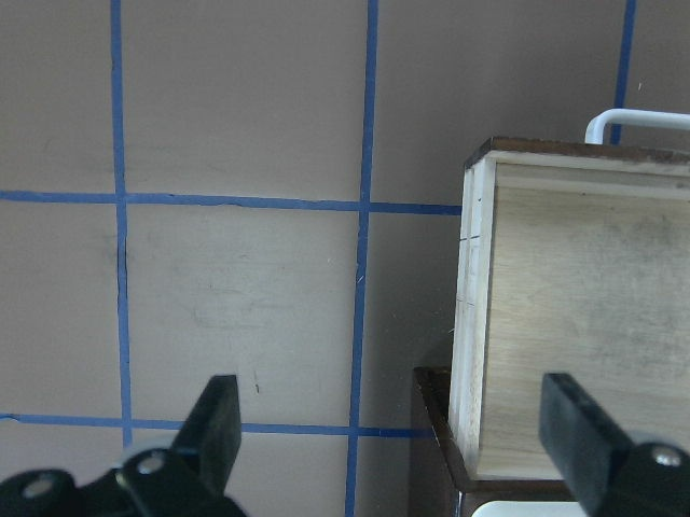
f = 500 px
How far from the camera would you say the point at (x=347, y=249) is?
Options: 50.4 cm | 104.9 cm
50.4 cm
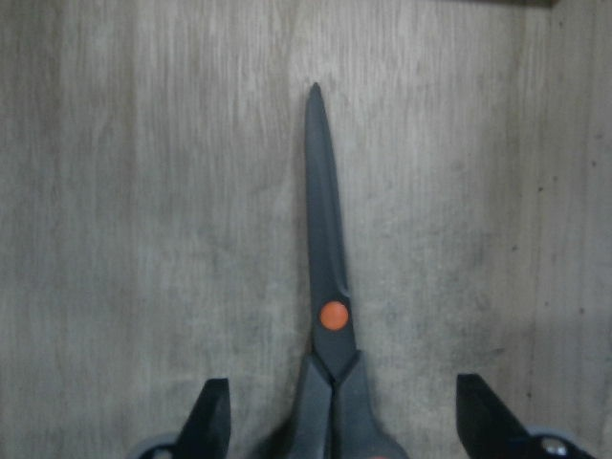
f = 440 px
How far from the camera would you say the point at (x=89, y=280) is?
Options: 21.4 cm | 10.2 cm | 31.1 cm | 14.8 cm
14.8 cm
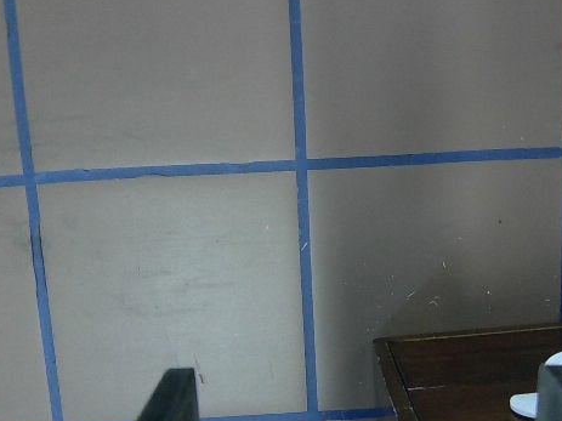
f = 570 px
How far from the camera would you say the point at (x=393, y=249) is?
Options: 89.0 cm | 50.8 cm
50.8 cm
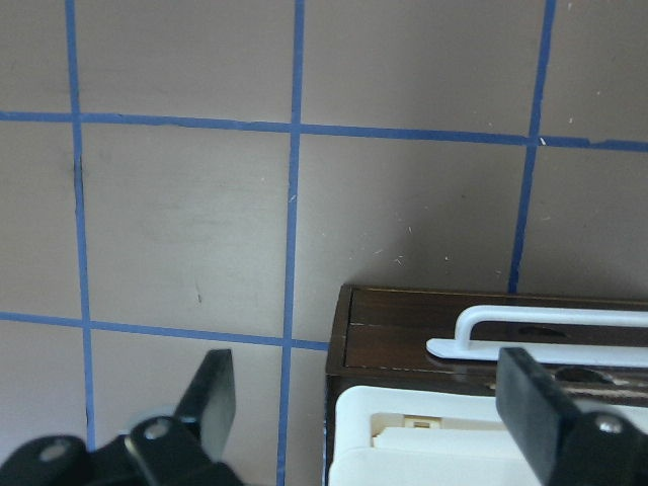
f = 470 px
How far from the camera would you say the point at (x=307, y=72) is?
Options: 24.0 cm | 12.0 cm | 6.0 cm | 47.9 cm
47.9 cm
